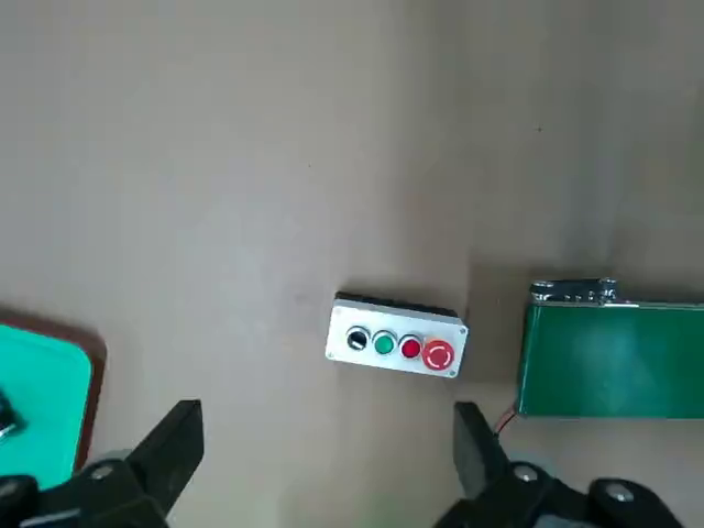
From the wrist camera, does the control box at (396, 344) show up left or right of the gripper? right
Is the control box at (396, 344) beyond where the jaws end up after a 800mm advance along their pointing direction? (yes/no) no
